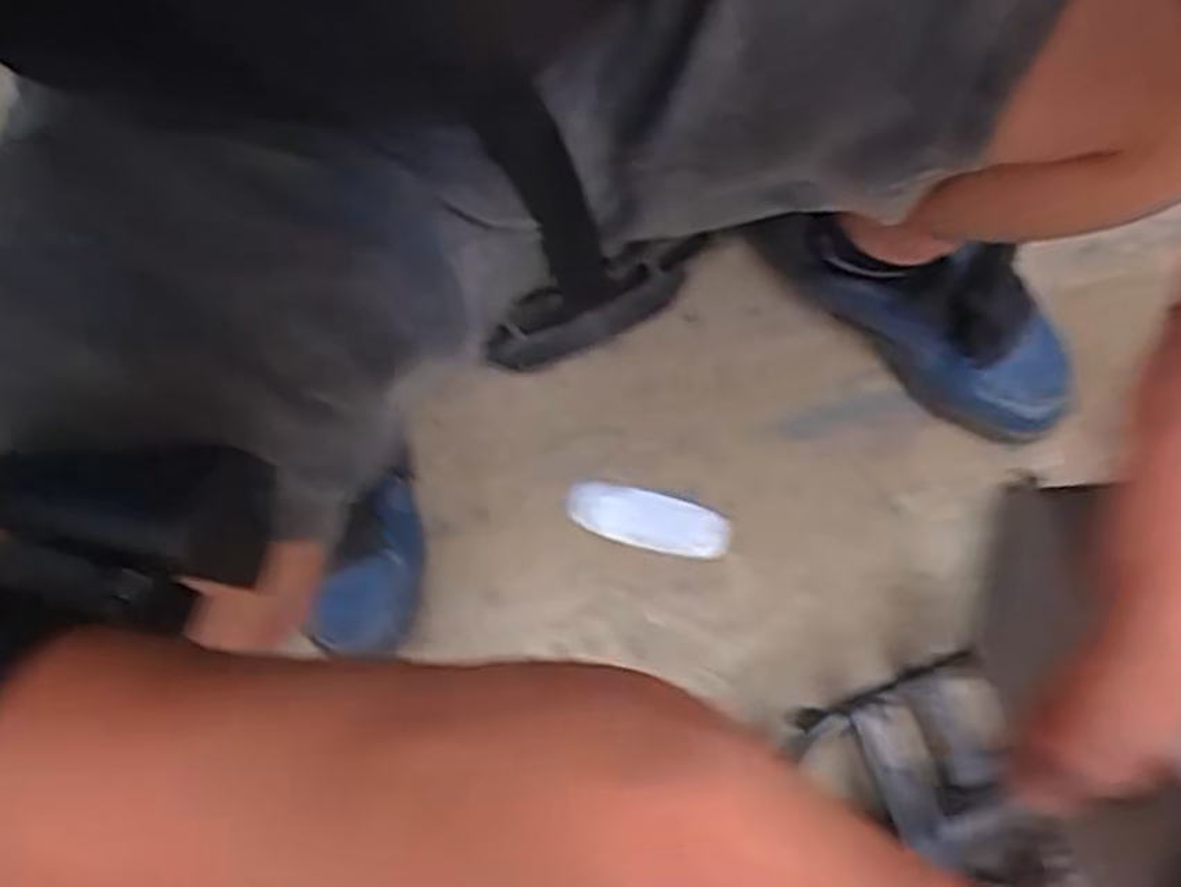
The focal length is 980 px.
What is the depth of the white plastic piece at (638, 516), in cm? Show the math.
Endpoints: (566, 499), (730, 540)
Real span ≈ 12.6 cm
Span in the image = √((730 − 566)² + (540 − 499)²) = 169 px
Depth = focal length × real span / span in the image = 980 × 12.6 / 169 = 73.1 cm
